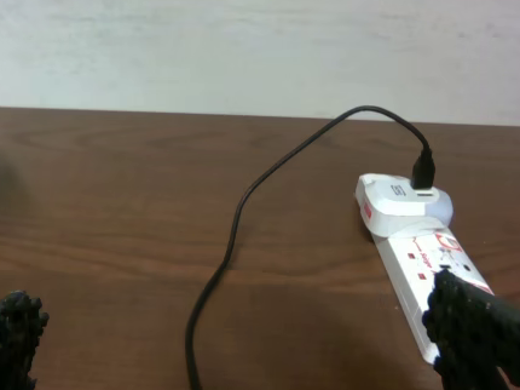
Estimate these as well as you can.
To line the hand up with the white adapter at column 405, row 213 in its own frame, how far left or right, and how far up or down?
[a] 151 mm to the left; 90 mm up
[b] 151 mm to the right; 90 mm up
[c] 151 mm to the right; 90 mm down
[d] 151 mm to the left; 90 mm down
[c] 151 mm to the right; 90 mm down
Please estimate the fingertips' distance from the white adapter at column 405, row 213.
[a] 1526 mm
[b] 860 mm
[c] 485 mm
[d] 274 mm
[d] 274 mm
